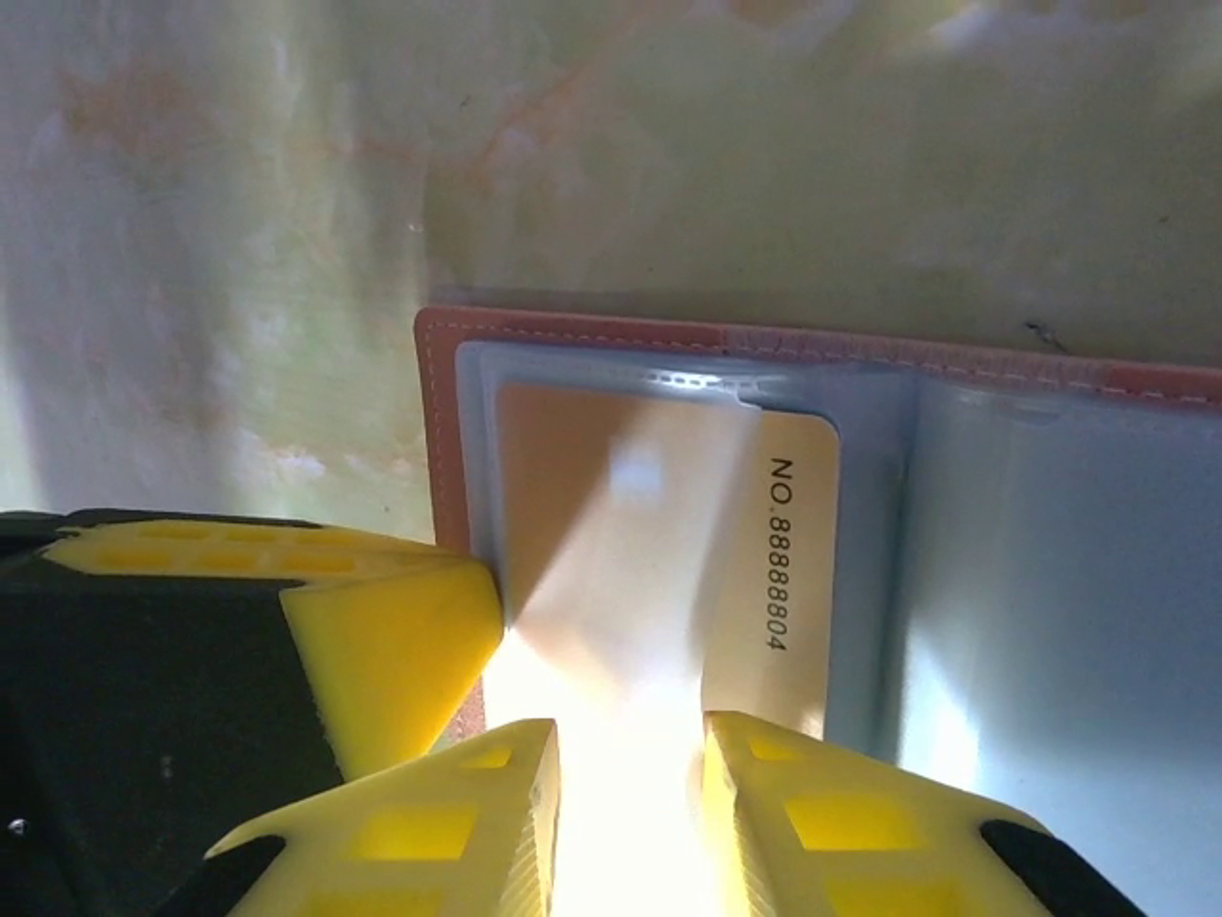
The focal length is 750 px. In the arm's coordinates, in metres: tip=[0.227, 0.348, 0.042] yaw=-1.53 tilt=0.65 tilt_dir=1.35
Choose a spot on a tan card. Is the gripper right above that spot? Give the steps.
Tan card: pixel (659, 575)
Spot straight below the gripper: (710, 676)
Gap right in the picture ~ -0.008 m
Gap up in the picture ~ 0.014 m
Picture right, in the arm's axes = (cos(yaw), sin(yaw)) = (cos(-1.53), sin(-1.53)) = (0.041, -0.999)
Picture up, in the arm's axes = (-sin(yaw), cos(yaw)) = (0.999, 0.041)
Move = gap right * picture right + gap up * picture up = -0.008 * (0.041, -0.999) + 0.014 * (0.999, 0.041) = (0.014, 0.009) m
Target = tip + move = (0.227, 0.348) + (0.014, 0.009) = (0.241, 0.357) m
Distance to move = sqrt(0.014**2 + 0.009**2) = 0.017 m
Lined up (within 0.02 m)? 0.017 < 0.02, so yes
